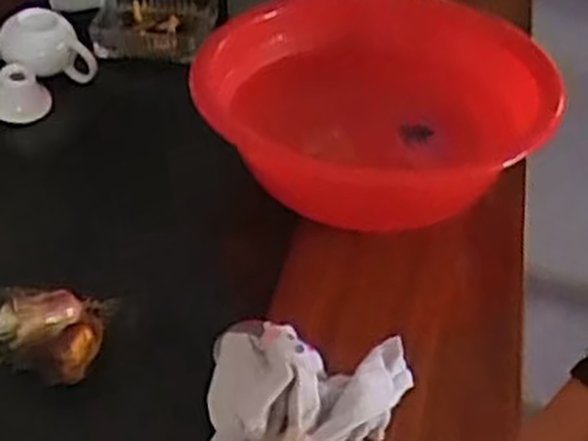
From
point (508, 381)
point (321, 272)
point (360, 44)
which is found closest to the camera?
point (508, 381)

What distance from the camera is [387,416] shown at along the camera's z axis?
0.576m

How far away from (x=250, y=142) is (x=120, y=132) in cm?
26.4

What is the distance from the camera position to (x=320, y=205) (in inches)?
28.38

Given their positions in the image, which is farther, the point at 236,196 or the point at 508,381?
the point at 236,196

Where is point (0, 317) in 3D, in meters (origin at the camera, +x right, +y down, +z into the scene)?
(-0.201, 0.067, 0.615)

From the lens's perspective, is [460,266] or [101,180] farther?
[101,180]

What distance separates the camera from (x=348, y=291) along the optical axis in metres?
0.701

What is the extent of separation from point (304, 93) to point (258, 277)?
186 millimetres

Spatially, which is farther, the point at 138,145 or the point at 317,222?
the point at 138,145

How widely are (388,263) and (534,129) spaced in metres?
0.154

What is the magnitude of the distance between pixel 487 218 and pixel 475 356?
5.60 inches

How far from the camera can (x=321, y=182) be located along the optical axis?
69.6 centimetres

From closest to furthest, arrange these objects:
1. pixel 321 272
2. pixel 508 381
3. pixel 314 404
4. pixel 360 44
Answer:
pixel 314 404, pixel 508 381, pixel 321 272, pixel 360 44

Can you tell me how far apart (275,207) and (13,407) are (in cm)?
26.7

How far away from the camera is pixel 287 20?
2.758 feet

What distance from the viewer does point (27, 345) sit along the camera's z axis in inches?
24.49

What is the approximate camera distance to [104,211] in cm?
83.6

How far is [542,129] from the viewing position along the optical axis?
0.712 m

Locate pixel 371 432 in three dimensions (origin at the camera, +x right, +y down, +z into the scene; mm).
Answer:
(50, 136, 578)

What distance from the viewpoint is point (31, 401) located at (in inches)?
23.99

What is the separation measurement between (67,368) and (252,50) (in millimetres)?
357

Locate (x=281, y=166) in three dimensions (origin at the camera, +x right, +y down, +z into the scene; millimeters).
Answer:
(-10, -41, 692)
